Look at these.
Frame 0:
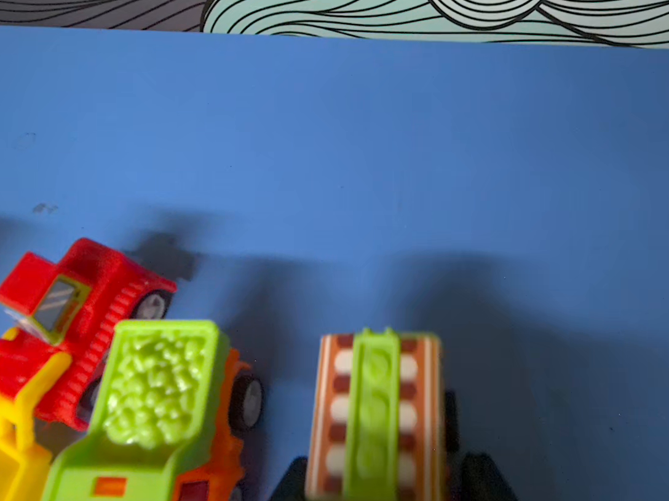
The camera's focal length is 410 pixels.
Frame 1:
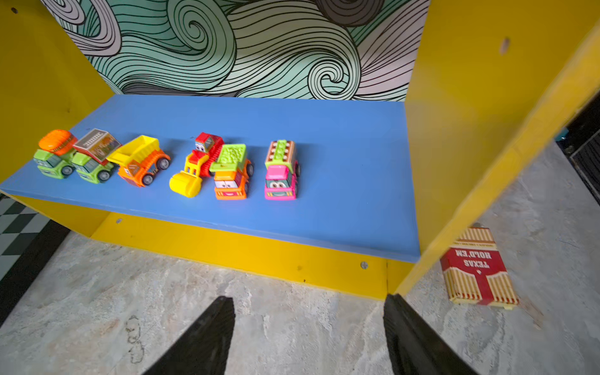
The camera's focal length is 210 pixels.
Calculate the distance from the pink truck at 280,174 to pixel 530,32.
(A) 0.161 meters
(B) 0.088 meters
(A)
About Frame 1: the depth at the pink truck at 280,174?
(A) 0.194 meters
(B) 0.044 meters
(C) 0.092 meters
(A)
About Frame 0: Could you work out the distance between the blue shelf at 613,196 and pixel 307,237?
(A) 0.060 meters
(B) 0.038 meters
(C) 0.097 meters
(C)
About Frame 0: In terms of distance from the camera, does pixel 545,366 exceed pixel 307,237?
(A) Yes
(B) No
(B)
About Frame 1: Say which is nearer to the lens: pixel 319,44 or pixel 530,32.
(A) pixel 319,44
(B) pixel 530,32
(B)
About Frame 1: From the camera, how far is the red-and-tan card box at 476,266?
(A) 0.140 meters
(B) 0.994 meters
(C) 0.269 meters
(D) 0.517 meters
(C)
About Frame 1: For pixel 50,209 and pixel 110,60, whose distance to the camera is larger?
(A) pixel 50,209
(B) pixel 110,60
(B)
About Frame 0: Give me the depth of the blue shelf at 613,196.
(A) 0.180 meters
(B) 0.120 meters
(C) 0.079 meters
(B)
